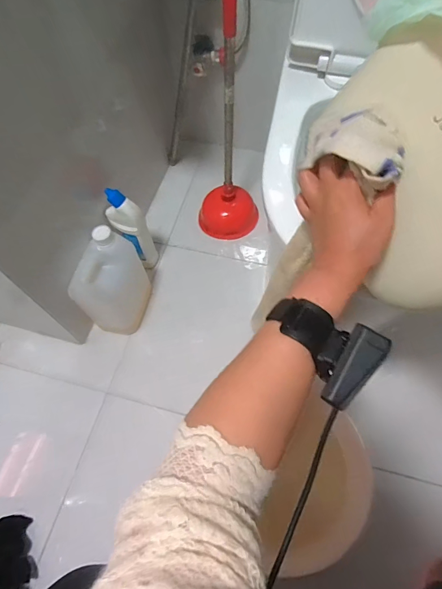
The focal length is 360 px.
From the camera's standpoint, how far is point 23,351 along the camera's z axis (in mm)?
844

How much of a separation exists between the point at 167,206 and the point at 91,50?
388 millimetres

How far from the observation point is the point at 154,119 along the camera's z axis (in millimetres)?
965

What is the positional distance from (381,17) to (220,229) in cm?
69.0

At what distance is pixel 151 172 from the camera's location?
3.274 ft

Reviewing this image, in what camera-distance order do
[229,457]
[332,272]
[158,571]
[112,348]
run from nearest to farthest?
[158,571], [229,457], [332,272], [112,348]

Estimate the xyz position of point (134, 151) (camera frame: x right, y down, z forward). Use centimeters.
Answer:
(-22.4, -37.0, 93.6)

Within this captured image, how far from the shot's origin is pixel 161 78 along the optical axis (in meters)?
0.940

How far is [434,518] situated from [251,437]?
0.713 metres

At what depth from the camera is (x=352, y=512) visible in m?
0.585

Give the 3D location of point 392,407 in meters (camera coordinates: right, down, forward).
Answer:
(0.369, 0.243, 0.781)

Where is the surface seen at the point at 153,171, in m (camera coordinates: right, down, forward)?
(-0.187, -0.340, 1.004)

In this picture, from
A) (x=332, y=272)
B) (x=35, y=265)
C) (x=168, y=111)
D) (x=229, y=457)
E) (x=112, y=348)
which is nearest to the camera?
(x=229, y=457)

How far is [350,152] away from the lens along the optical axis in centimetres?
28.3

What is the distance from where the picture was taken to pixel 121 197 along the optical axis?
74.7 cm

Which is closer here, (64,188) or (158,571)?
(158,571)

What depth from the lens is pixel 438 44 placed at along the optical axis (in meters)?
0.270

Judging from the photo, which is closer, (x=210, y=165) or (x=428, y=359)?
(x=428, y=359)

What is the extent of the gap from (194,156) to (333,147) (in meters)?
0.875

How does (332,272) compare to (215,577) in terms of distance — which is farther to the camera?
(332,272)

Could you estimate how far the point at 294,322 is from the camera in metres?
0.291

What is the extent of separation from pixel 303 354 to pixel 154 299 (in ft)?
2.032

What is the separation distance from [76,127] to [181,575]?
854 millimetres
